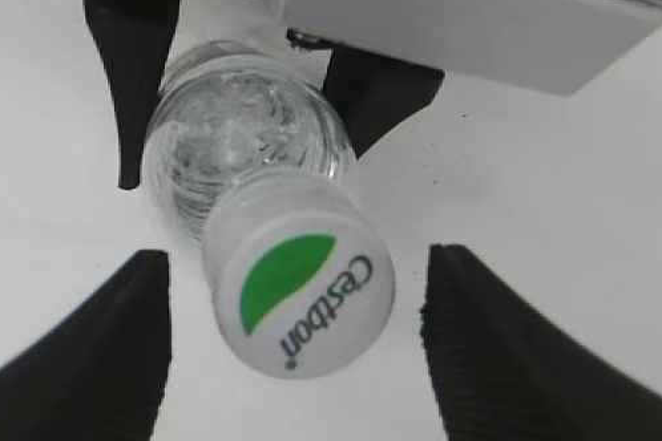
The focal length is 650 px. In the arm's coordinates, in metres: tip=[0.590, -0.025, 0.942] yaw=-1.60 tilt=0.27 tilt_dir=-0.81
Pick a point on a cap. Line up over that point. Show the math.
Cap: pixel (301, 292)
Going straight down, the gripper lands at: (302, 298)
Offset right in the picture ≈ -0.001 m
Offset up in the picture ≈ 0.003 m
Picture right, in the arm's axes = (cos(yaw), sin(yaw)) = (cos(-1.60), sin(-1.60)) = (-0.029, -1.000)
Picture up, in the arm's axes = (-sin(yaw), cos(yaw)) = (1.000, -0.029)
Move = offset right * picture right + offset up * picture up = -0.001 * (-0.029, -1.000) + 0.003 * (1.000, -0.029) = (0.003, 0.001) m
Goal = tip + move = (0.590, -0.025) + (0.003, 0.001) = (0.593, -0.024) m
Length of the move = sqrt(0.003^2 + 0.001^2) = 0.003 m
Lined up before the move (within 0.02 m)? 0.003 < 0.02, so yes
